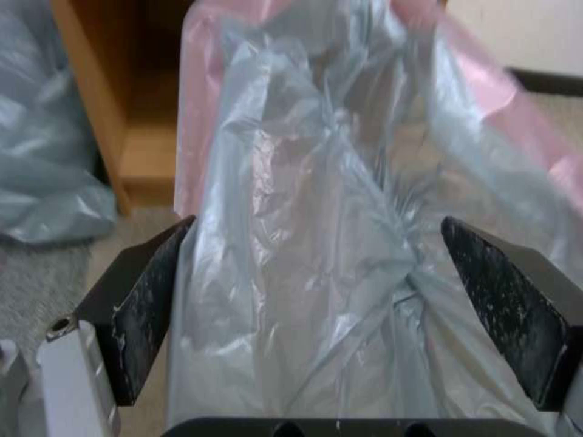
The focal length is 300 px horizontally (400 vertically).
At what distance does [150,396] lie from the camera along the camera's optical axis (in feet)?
1.188

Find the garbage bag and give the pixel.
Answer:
[316, 243]

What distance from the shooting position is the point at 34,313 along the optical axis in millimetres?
375

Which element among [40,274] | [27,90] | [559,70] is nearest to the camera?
[27,90]

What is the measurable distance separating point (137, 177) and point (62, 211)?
3.71 inches

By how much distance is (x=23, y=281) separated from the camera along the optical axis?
38.8cm

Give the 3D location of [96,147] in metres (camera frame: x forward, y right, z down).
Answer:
(0.410, -0.273, -0.074)

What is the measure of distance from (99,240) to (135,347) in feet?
1.400

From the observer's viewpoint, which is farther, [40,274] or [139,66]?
[139,66]

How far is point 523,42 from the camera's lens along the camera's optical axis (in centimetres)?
82.0

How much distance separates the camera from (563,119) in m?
0.908

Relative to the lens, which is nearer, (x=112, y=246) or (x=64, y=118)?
(x=64, y=118)

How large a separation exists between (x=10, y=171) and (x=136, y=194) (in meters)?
0.139

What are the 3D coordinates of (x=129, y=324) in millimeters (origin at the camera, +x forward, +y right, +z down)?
(75, -41, 20)

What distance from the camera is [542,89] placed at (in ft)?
3.065

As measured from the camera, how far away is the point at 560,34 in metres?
0.820

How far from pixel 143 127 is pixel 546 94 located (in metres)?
1.176

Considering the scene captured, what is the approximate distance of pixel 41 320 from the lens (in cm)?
37.3
